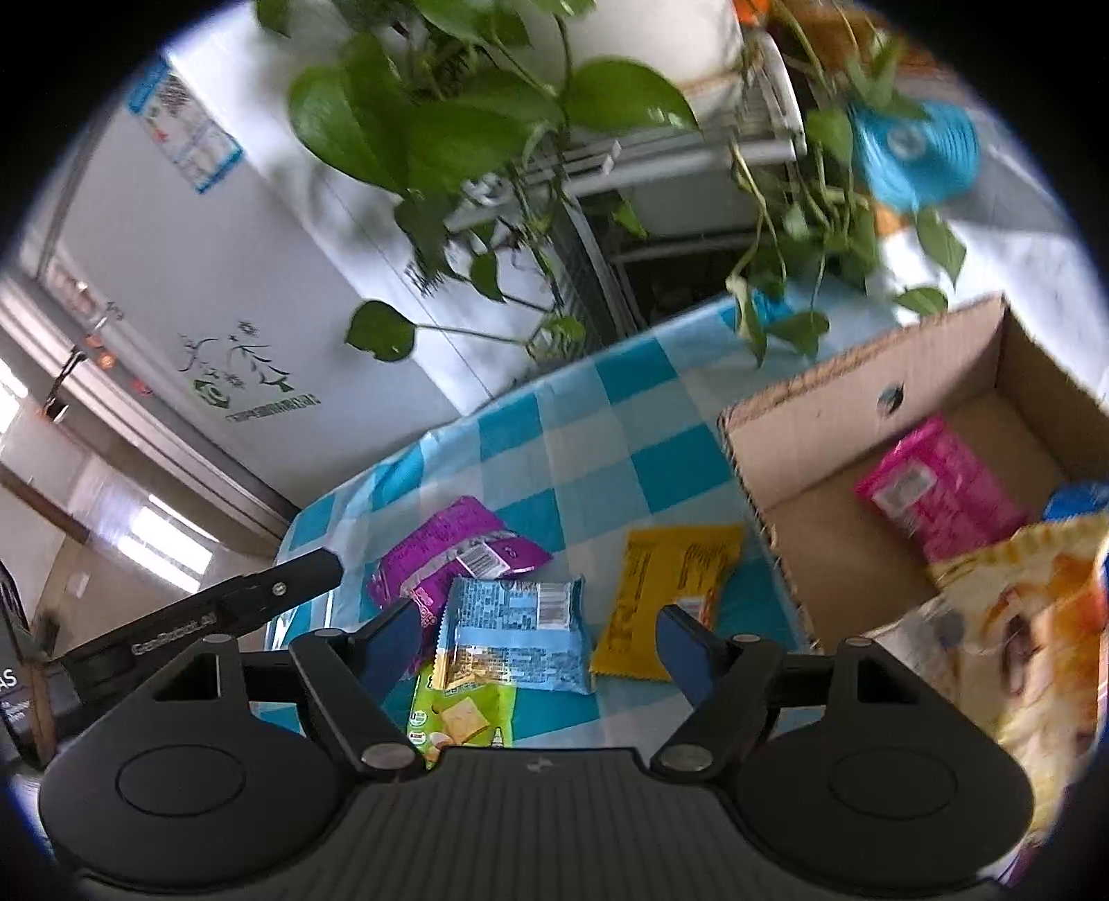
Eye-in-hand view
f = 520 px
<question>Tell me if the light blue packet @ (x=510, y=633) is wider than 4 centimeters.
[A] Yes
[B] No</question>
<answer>A</answer>
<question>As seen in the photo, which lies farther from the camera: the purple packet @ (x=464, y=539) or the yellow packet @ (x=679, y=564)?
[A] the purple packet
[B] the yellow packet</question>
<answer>A</answer>
